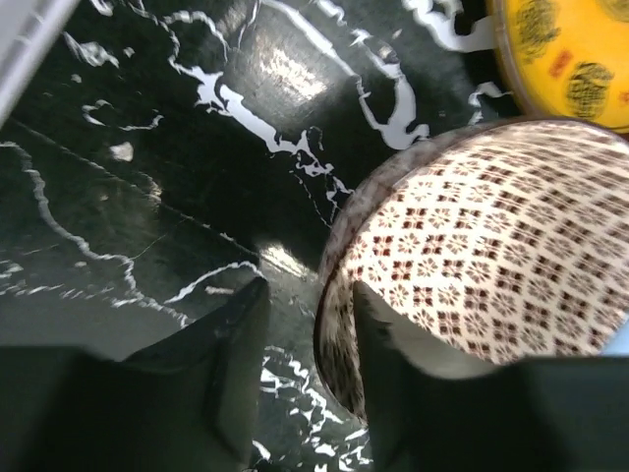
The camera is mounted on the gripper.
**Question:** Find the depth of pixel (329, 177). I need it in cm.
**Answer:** 15.1 centimeters.

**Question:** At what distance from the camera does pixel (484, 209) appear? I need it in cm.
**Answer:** 15.8 centimeters.

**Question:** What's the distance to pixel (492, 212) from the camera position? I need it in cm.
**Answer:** 15.9 centimeters.

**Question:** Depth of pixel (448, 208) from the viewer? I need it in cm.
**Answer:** 15.7 centimeters.

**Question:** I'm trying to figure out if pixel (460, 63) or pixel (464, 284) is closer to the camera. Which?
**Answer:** Pixel (460, 63).

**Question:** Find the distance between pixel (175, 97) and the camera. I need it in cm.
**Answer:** 12.5 centimeters.

